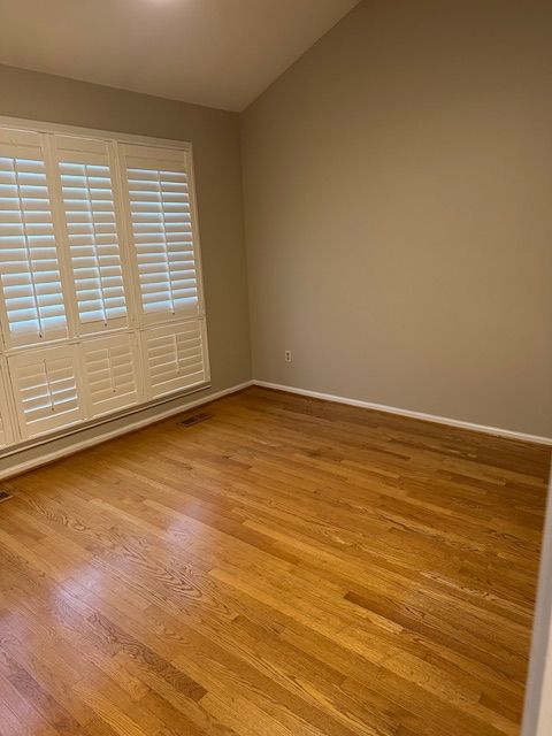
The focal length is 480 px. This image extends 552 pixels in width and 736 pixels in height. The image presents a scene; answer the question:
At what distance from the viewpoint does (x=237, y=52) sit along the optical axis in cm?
330

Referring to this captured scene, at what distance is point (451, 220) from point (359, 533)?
213cm

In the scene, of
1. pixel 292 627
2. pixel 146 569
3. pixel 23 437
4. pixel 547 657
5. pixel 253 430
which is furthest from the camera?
pixel 253 430

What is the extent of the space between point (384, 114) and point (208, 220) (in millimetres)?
1553

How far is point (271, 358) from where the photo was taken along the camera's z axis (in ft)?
14.6

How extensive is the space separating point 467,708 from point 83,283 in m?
2.94

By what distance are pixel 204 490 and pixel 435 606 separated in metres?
1.38

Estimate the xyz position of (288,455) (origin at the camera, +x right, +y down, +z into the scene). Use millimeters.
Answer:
(79, 577, 3117)

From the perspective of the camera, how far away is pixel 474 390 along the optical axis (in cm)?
331

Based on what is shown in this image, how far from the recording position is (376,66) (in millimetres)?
3250

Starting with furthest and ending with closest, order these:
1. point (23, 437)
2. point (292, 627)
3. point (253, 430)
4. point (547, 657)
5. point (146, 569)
point (253, 430)
point (23, 437)
point (146, 569)
point (292, 627)
point (547, 657)

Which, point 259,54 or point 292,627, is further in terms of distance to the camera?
point 259,54

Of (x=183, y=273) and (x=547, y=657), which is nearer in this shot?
(x=547, y=657)

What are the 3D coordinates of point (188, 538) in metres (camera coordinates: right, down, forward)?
(-0.42, 0.82, 2.29)

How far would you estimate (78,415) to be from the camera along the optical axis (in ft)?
10.6

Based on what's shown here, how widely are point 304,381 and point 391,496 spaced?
181 cm

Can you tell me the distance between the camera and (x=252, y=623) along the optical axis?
1.76 metres

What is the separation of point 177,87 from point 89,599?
3.31 m

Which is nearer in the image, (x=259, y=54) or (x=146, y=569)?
(x=146, y=569)

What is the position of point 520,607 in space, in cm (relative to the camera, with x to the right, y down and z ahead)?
(92, 90, 179)

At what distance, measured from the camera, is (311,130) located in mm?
3674

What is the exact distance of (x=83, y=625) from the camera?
179 centimetres

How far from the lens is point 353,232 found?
3635 mm
